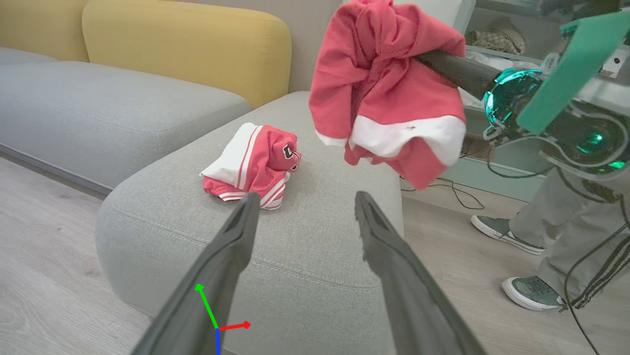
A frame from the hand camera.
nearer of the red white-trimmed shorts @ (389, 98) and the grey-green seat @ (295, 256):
the red white-trimmed shorts
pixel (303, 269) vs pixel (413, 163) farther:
pixel (303, 269)
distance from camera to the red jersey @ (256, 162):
378 mm
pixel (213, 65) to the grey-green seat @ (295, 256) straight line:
1070 mm
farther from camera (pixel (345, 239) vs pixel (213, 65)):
pixel (213, 65)
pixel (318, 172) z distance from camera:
518 mm
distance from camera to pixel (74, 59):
1317 mm
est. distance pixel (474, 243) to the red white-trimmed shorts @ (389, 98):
1014 mm
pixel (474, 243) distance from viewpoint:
954 mm
